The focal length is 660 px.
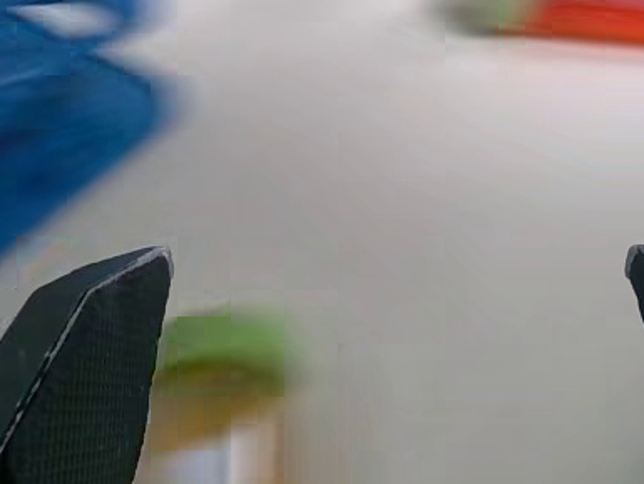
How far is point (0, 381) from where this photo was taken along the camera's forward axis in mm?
64

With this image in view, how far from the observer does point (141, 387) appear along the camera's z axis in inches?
3.53

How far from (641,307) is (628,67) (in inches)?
7.54

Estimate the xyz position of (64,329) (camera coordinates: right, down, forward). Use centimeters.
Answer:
(-2.7, 0.9, 6.9)

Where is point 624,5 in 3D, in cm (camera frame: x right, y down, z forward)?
(12.1, -9.5, 25.7)

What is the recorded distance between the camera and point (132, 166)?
8.25 inches

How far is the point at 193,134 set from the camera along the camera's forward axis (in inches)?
8.58

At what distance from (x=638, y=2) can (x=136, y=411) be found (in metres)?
0.256

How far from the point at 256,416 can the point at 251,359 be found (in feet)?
0.064

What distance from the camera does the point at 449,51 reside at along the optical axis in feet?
0.825

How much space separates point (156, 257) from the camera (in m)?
0.097

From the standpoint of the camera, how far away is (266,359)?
0.471ft

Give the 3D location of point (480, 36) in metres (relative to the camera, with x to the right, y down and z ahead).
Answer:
(0.063, -0.082, 0.259)

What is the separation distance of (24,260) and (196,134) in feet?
0.218

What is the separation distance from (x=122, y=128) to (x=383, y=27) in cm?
11.1

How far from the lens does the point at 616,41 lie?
0.264 meters

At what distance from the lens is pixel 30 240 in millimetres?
190

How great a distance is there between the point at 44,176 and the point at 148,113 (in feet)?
0.133
